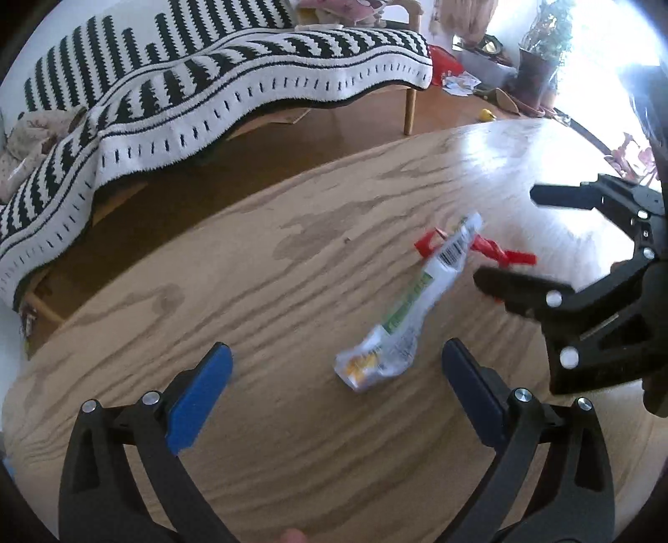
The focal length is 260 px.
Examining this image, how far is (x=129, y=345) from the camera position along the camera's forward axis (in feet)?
0.370

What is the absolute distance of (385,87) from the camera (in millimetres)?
706

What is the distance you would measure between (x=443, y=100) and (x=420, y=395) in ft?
6.279

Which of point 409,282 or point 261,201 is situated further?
point 261,201

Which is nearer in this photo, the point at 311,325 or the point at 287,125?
the point at 311,325

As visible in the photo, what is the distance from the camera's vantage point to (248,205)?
165 mm

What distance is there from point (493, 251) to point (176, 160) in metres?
0.590

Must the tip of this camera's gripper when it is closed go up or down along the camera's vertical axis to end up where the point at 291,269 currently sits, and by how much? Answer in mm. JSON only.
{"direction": "up", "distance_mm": 36}

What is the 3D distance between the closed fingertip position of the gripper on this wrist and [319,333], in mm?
13

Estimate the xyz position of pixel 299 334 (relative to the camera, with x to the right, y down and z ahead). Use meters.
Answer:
(-0.017, 0.030, 0.120)

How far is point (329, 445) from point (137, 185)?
603 millimetres

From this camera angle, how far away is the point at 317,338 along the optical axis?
0.392ft

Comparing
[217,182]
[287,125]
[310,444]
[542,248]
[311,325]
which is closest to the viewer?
[310,444]

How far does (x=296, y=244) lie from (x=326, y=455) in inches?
4.44

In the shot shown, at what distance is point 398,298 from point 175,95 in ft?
1.949

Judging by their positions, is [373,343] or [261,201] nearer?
[373,343]

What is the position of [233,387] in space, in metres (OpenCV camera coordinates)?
(-0.048, 0.055, 0.106)

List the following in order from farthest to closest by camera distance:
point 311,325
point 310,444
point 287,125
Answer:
1. point 287,125
2. point 311,325
3. point 310,444

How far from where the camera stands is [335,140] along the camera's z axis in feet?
3.371

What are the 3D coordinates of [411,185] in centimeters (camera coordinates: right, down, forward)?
(5.5, -6.2, 17.4)

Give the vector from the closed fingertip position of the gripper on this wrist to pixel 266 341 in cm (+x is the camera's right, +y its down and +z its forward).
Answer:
(-3.3, -0.1, -1.2)

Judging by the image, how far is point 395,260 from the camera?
141 mm

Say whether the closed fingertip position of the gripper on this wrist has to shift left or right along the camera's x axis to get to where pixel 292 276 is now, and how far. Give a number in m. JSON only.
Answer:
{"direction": "left", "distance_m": 0.023}

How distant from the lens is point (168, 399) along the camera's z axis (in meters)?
0.064

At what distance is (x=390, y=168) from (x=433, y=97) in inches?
69.77

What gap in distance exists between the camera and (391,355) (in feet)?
0.348

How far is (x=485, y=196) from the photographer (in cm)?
17.2
